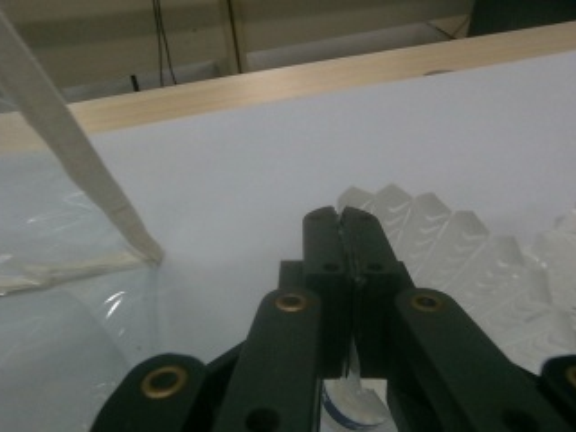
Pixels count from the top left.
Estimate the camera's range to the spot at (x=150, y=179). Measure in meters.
Around 0.260 meters

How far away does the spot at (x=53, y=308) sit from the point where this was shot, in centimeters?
Around 19.2 centimeters

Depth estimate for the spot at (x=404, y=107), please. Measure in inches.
Around 11.9 inches

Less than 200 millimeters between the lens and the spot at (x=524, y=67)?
Nope

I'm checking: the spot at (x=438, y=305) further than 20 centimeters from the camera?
Nope

